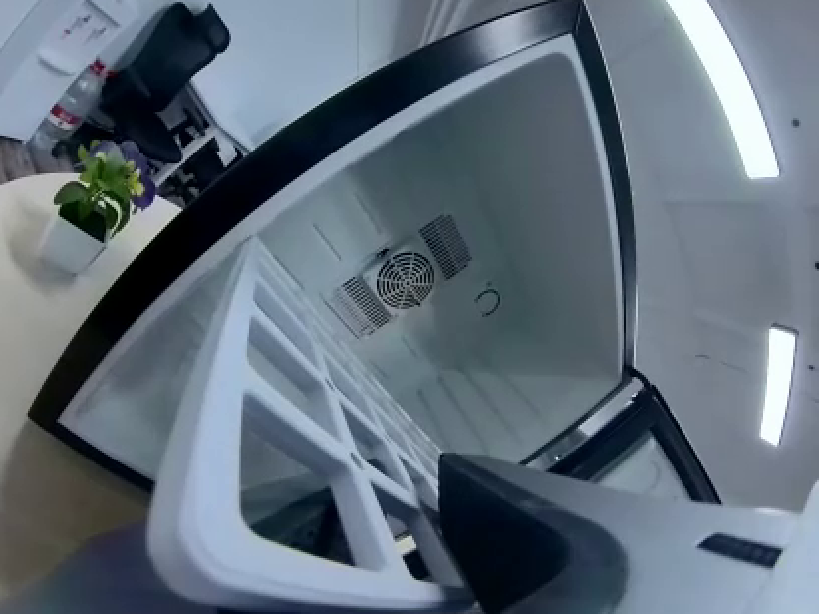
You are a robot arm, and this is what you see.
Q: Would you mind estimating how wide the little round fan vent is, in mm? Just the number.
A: 83
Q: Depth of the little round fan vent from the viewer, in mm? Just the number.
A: 397
